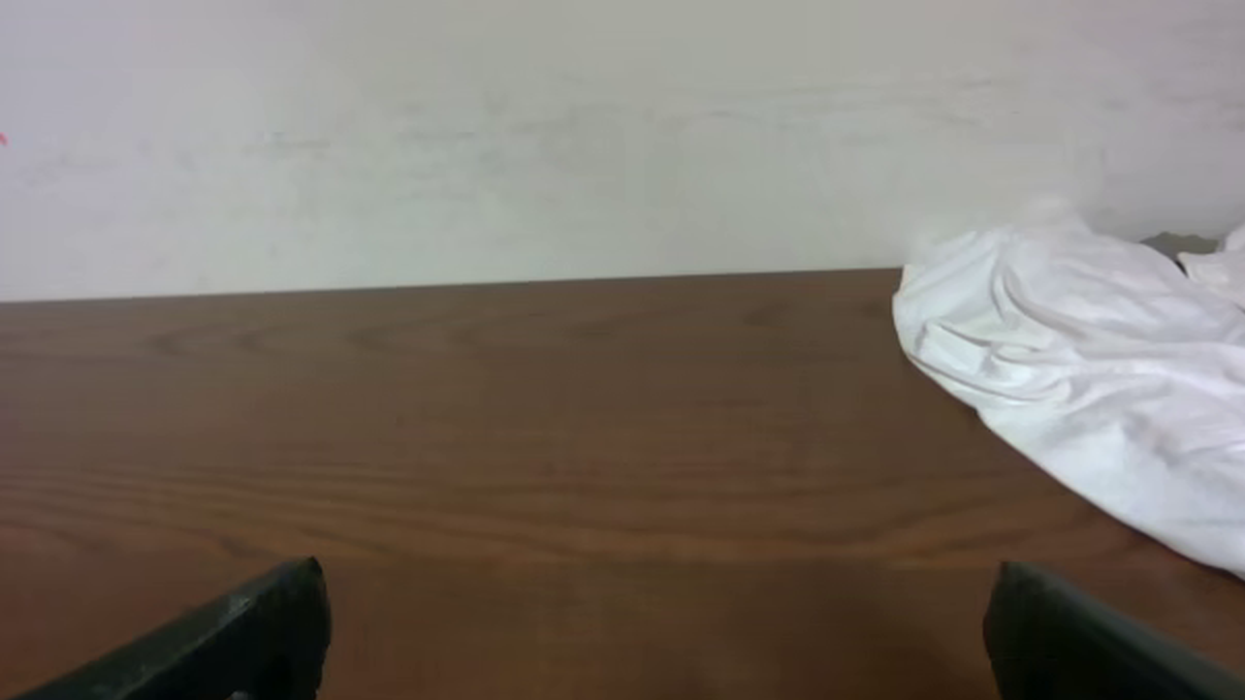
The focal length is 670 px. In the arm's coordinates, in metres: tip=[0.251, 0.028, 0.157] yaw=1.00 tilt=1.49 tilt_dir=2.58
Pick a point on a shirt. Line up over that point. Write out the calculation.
Shirt: pixel (1136, 383)
Going straight down, the gripper lands: below the image
Gap right in the image: about 0.248 m
Gap up in the image: about 0.252 m
Image right, in the arm's axes = (cos(yaw), sin(yaw)) = (cos(1.00), sin(1.00)) = (0.540, 0.841)
Image up, in the arm's axes = (-sin(yaw), cos(yaw)) = (-0.841, 0.540)
Move = gap right * image right + gap up * image up = 0.248 * (0.540, 0.841) + 0.252 * (-0.841, 0.540) = (-0.078, 0.345) m
Target = tip + move = (0.251, 0.028) + (-0.078, 0.345) = (0.173, 0.373) m
Distance to move = sqrt((-0.078)^2 + 0.345^2) = 0.354 m
Lined up already (within 0.02 m)? 0.354 >= 0.02, so no
